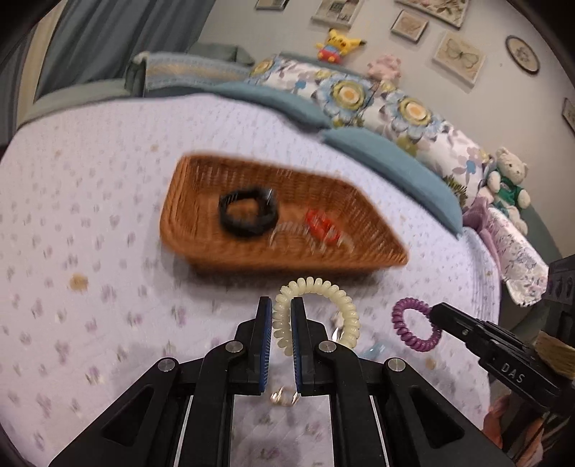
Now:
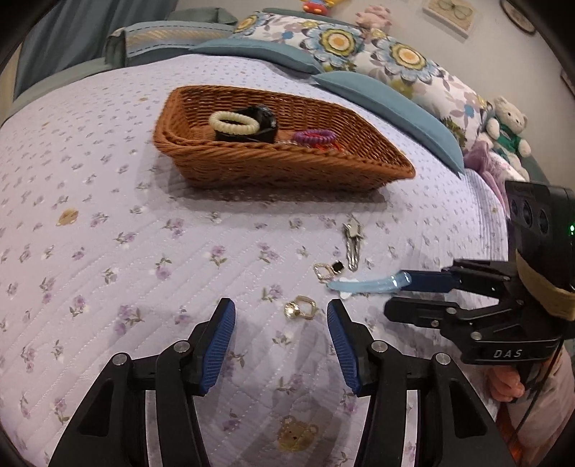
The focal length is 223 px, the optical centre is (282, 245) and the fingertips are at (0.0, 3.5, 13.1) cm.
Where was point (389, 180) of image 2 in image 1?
[382, 267]
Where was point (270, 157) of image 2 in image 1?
[268, 264]
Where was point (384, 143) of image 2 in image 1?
[381, 226]
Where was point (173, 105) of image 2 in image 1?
[181, 179]
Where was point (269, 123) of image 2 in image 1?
[271, 211]
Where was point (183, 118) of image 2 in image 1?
[190, 192]
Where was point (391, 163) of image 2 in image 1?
[385, 252]
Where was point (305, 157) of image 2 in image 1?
[301, 264]
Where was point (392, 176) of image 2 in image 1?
[385, 266]
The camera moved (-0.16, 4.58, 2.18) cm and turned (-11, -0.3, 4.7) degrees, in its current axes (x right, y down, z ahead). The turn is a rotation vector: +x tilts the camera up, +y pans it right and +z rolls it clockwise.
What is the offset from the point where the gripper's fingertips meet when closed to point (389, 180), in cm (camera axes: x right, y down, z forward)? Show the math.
In image 1: (382, 267)
Lens distortion: too large to triangulate
Depth by eye: about 23.0 cm
Right of the camera: about 12.4 cm
Down from the camera: about -7.7 cm
From the fingertips = (right, down, depth) - fingertips = (12.4, -7.7, 23.0) - (0.0, 3.5, 13.1) = (12.4, -11.2, 9.9) cm
Would the fingertips close on that exact spot? no
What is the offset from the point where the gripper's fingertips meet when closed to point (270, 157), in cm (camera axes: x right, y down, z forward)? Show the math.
In image 1: (268, 264)
Lens distortion: too large to triangulate
Depth by eye: about 15.4 cm
Right of the camera: about -0.9 cm
Down from the camera: about -6.4 cm
From the fingertips = (right, down, depth) - fingertips = (-0.9, -6.4, 15.4) - (0.0, 3.5, 13.1) = (-0.9, -9.9, 2.3) cm
Would the fingertips close on that exact spot? no
